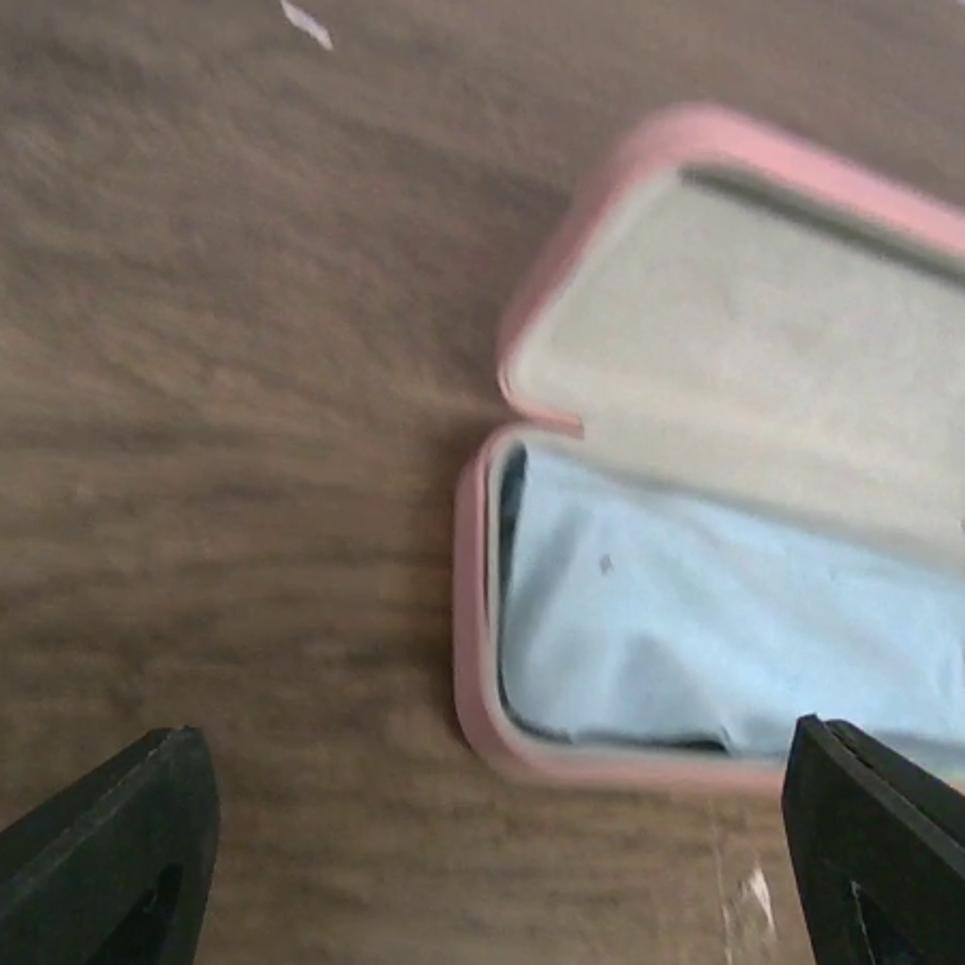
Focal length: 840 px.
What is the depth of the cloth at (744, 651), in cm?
18.9
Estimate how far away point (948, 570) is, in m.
0.221
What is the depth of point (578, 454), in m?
0.176
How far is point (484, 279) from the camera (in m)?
0.208
